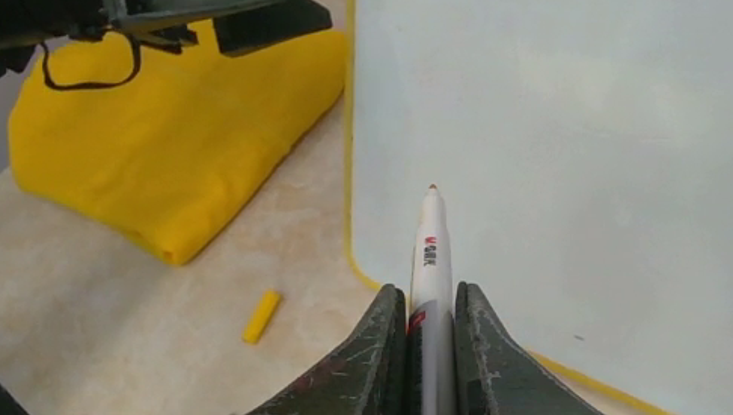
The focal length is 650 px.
> Range to the spot at [285, 270]?
a) 50.8 centimeters
b) 29.3 centimeters
a)
> The spot at [64, 122] from the spot at [92, 273], distance?
a) 15.2 centimeters
b) 7.7 centimeters
a)
> Depth to the spot at [233, 322], please.
a) 49.7 centimeters
b) 87.6 centimeters
a)
> Which of these two is further from the camera: the spot at [439, 115], the spot at [557, 14]?
a) the spot at [557, 14]
b) the spot at [439, 115]
b)
> Please report the distance between the lens and the spot at [130, 233].
a) 56.2 centimeters
b) 29.7 centimeters
a)
> Tell me the distance from the viewpoint to the spot at [64, 122].
a) 114.3 centimeters
b) 63.4 centimeters
b)
